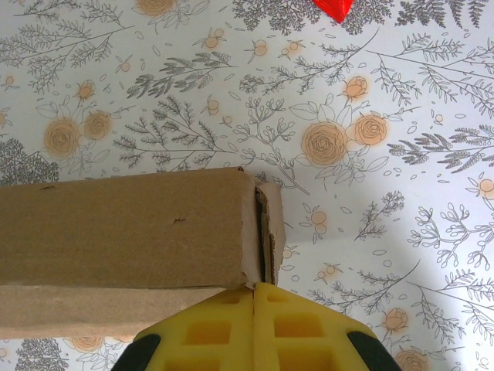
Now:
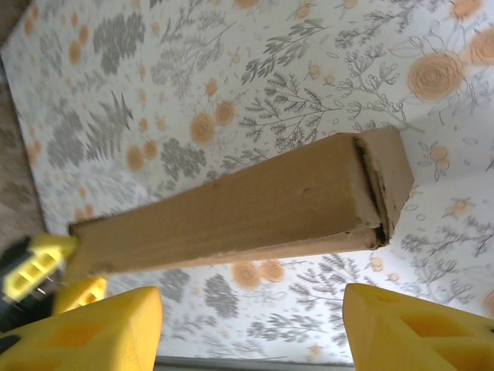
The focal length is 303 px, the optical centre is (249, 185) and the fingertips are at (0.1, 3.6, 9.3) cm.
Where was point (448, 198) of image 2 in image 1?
[321, 262]
